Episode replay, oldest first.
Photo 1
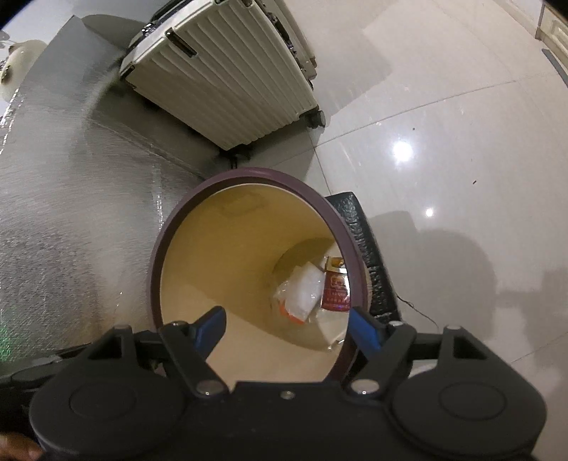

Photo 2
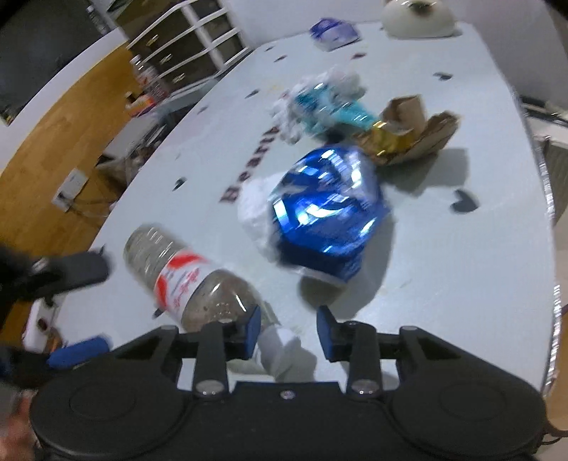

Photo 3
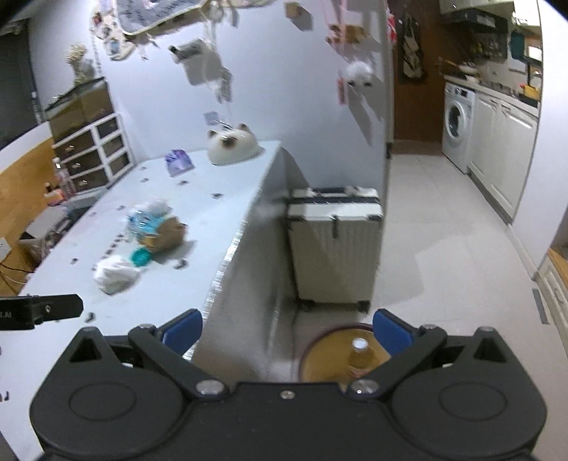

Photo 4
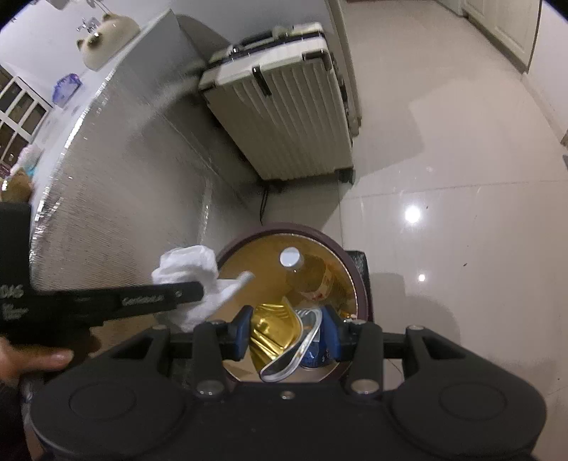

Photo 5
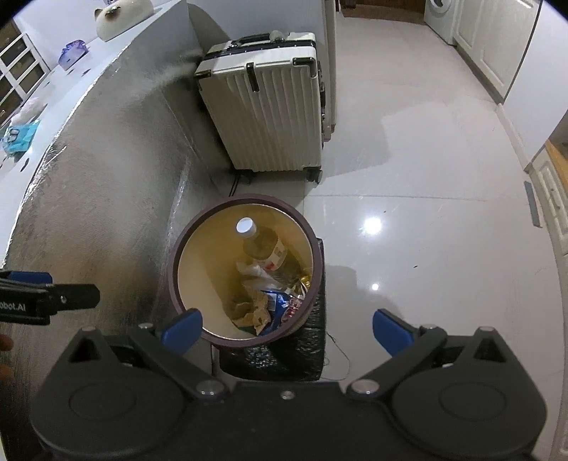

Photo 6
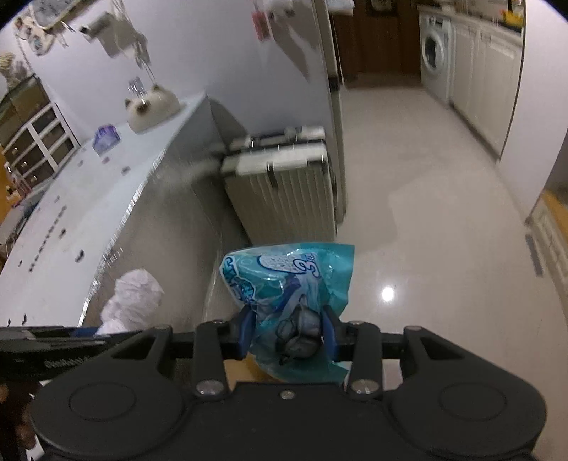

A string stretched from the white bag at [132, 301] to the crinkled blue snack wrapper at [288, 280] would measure 167 mm.
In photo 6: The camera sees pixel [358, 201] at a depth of 1321 mm.
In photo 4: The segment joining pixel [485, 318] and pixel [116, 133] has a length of 1032 mm.
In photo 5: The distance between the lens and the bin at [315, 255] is 377 mm.
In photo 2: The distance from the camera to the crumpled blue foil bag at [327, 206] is 173 mm.
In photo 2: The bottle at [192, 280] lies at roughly 177 mm from the camera.
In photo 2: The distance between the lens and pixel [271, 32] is 680 mm.
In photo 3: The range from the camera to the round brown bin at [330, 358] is 625 mm.
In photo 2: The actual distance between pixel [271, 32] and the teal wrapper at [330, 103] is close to 718 mm.
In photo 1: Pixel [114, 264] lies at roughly 359 mm from the camera.
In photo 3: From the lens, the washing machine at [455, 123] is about 2043 mm away.
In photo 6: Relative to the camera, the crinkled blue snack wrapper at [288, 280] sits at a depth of 136 mm.
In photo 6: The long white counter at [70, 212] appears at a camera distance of 509 mm.
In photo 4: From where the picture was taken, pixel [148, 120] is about 425 mm away.
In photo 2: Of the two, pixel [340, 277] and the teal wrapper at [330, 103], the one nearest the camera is pixel [340, 277].
